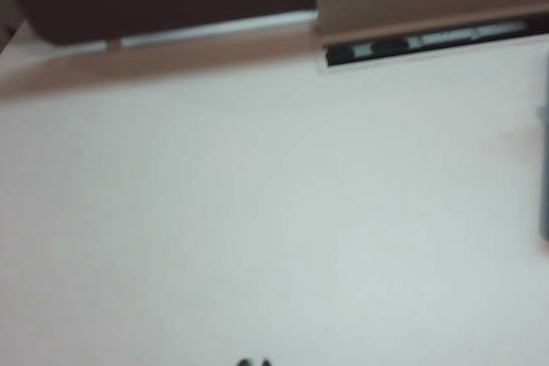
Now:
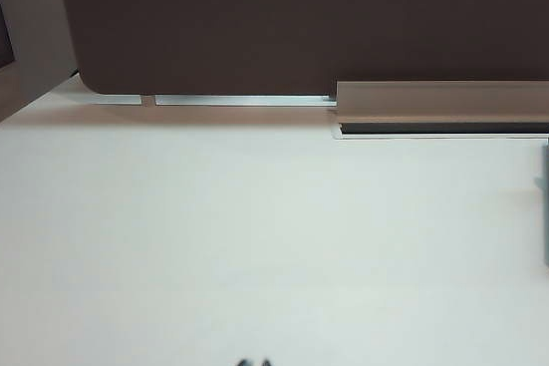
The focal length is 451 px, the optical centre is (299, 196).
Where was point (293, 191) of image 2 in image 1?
[280, 164]
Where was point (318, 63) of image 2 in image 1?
out of view
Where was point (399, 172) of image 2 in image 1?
[390, 118]
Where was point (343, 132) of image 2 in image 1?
[329, 62]
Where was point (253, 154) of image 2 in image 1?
[234, 112]
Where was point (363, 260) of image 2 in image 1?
[354, 254]
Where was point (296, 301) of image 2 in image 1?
[291, 315]
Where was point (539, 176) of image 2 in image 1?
[543, 104]
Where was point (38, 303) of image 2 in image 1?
[52, 345]
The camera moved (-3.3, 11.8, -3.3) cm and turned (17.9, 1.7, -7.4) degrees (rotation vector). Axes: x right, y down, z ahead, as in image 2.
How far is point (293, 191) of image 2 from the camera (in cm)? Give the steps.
In image 1: (280, 164)
Lens distortion: small
Without the rotation = (280, 164) rotated by (-17.9, -1.7, 7.4) degrees = (261, 304)
Parallax in y = 304 - 191 = 113 px
Pixels from centre = 304 - 196 = 108 px
Depth = (focal length * move down - pixels from centre * move ahead) / parallax = (451 * 11.8 - 108 * (-3.3)) / 113 = (5321.8 - (-356.4)) / 113 = 5678.2 / 113 = 50.2 cm
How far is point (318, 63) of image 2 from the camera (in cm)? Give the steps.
In image 1: out of view, so can't triangulate
Estimated depth: about 73.9 cm
